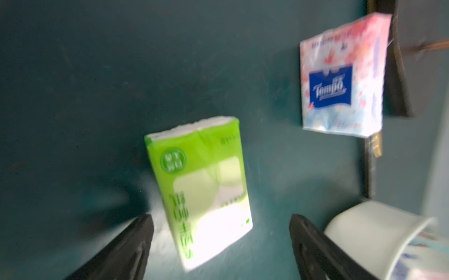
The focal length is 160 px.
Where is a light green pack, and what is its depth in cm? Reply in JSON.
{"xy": [201, 189], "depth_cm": 8.2}
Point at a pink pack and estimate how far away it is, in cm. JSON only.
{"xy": [340, 82], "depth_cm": 11.4}
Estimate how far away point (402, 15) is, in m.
0.180
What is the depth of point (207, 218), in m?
0.086
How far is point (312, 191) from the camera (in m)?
0.182
